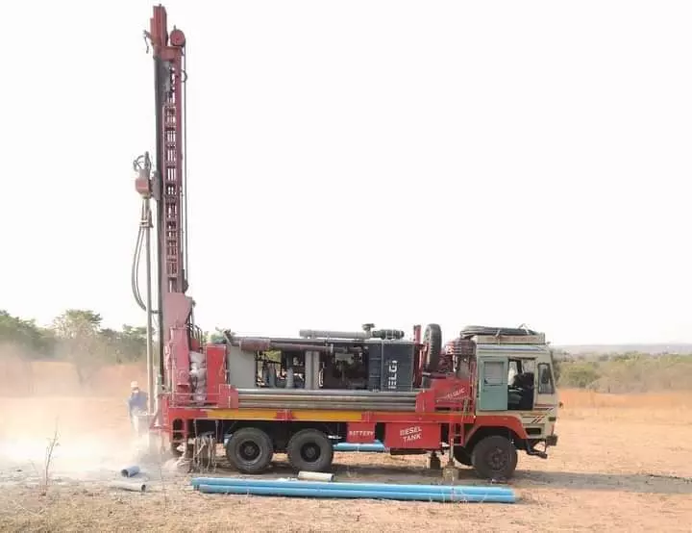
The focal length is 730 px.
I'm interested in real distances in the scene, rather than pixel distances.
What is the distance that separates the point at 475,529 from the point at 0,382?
95.6 ft

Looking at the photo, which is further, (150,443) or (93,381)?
(93,381)

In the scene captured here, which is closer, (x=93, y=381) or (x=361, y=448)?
(x=361, y=448)

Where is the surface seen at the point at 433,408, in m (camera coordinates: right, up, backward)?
(1.81, -2.92, -15.01)

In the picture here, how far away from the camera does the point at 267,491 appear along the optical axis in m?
12.5

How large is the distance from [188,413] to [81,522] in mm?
5044

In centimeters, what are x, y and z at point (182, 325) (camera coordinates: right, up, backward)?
(-346, -125, -1538)

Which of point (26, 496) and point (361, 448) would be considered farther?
point (361, 448)

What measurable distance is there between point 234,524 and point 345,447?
807 cm

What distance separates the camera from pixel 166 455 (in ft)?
51.0

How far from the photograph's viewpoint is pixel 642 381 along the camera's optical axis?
54.7m

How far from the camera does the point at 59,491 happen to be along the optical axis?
12.1 meters

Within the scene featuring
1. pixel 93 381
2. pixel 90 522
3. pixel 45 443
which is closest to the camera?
pixel 90 522

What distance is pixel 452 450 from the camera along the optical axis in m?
14.9

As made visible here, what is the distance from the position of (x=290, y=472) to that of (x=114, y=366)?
30918 millimetres

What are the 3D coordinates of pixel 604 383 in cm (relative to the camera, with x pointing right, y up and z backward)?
(1852, -838, -5225)

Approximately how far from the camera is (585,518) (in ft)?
39.1

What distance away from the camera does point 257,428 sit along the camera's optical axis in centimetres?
1500

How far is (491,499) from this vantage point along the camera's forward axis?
1264cm

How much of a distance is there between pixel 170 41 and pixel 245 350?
7079 millimetres

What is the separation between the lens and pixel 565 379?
53.2 metres

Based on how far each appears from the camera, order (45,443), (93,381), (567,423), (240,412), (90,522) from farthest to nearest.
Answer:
(93,381) → (567,423) → (45,443) → (240,412) → (90,522)

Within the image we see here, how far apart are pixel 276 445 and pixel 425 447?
3107 millimetres
